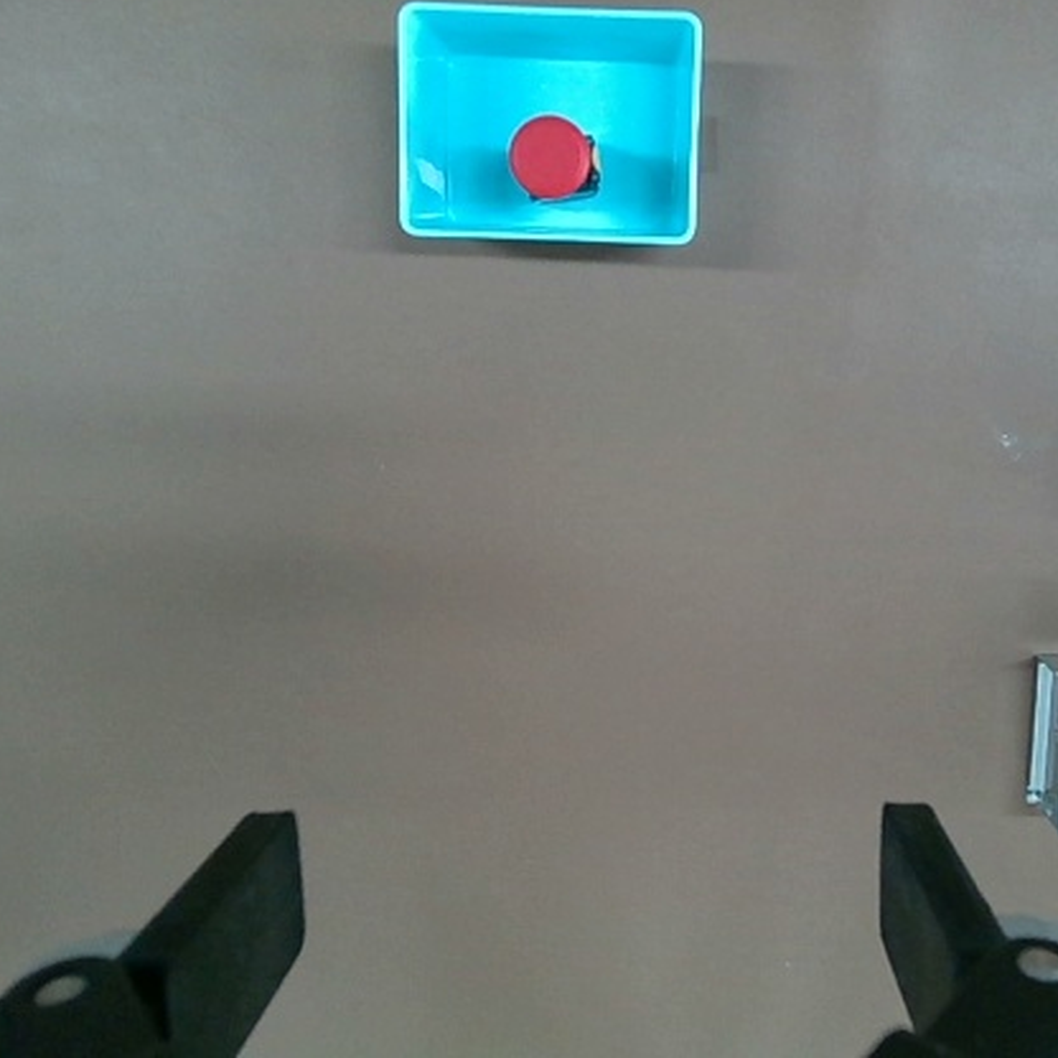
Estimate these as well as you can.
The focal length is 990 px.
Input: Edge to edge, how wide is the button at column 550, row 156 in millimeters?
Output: 41 millimetres or so.
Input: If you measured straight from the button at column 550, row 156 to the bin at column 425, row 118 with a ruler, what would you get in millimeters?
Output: It comes to 79 millimetres.
